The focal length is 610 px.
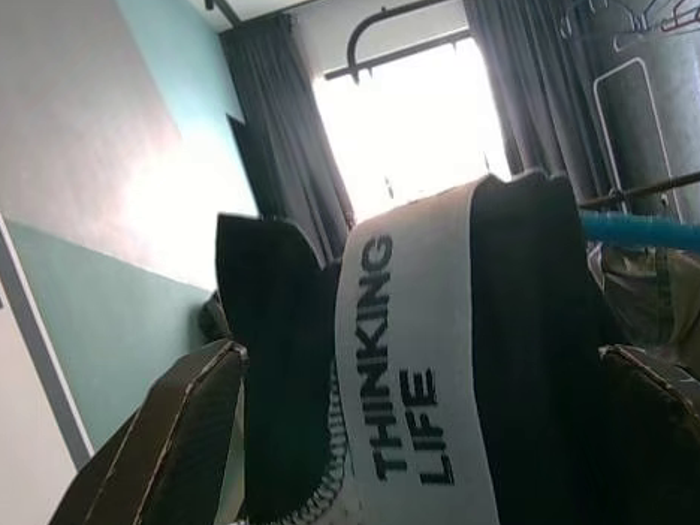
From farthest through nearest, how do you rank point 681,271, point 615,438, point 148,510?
point 681,271
point 615,438
point 148,510

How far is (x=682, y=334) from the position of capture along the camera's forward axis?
3.131ft

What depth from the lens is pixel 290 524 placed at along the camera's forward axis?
0.405 ft

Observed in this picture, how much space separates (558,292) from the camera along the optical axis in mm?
107

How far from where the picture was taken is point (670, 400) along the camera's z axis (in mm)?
80

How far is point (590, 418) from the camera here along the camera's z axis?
0.10 meters

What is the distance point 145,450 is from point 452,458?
5.4 centimetres

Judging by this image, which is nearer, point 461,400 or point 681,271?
point 461,400

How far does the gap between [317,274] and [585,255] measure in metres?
0.05

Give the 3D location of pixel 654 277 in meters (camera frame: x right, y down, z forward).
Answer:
(0.508, 0.025, 0.978)

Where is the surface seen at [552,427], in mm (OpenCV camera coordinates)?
(35, 28, 100)

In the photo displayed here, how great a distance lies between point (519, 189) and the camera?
12.3 centimetres

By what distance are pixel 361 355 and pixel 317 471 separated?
0.03 metres

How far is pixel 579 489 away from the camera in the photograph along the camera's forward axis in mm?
97

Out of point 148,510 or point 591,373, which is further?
point 591,373

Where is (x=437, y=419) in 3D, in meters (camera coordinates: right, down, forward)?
(0.016, 0.028, 0.107)

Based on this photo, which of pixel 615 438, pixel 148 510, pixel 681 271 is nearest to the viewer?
pixel 148 510

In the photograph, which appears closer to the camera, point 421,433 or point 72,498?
point 72,498

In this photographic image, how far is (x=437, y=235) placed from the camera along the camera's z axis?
12.4 cm

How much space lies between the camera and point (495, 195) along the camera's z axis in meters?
0.12

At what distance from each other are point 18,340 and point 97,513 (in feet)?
4.56

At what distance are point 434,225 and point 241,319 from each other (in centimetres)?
4.6

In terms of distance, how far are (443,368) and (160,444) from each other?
51 mm
